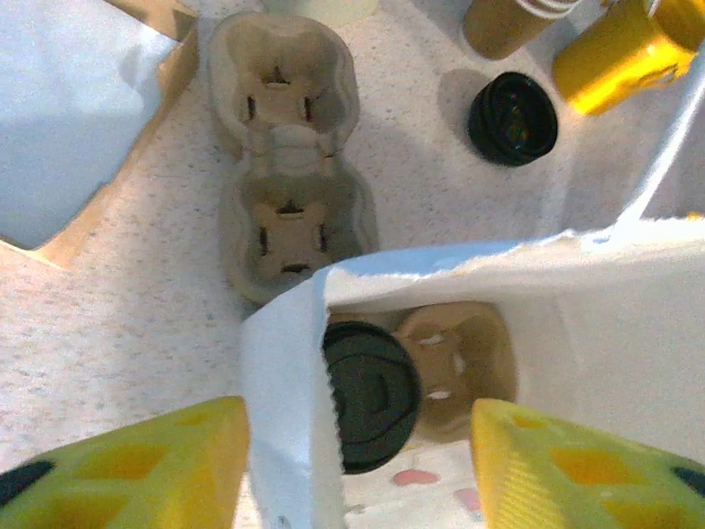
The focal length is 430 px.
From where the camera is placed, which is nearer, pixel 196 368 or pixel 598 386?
pixel 598 386

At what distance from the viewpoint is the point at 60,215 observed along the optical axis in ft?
1.008

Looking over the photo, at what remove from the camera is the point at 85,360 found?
11.84 inches

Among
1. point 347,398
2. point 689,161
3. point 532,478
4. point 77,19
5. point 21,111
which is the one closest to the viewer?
point 532,478

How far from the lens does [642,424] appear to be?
241 mm

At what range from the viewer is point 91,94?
331mm

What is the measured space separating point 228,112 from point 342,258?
12.6 centimetres

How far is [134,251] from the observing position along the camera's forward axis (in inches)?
12.82

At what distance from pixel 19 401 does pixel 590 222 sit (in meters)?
0.540

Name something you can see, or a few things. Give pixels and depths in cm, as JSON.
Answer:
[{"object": "bench", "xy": [110, 320], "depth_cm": 31.1}]

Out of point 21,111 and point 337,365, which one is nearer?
point 337,365

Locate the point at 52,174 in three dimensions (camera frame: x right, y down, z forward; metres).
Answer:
(-0.220, -0.065, 0.311)

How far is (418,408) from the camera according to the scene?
257 mm

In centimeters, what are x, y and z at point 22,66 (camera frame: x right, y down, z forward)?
(-24.8, -14.8, 32.0)

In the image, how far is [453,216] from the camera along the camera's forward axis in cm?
41.9

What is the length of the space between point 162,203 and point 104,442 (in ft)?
0.983

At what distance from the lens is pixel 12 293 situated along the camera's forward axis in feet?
0.971

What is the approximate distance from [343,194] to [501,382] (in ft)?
0.599
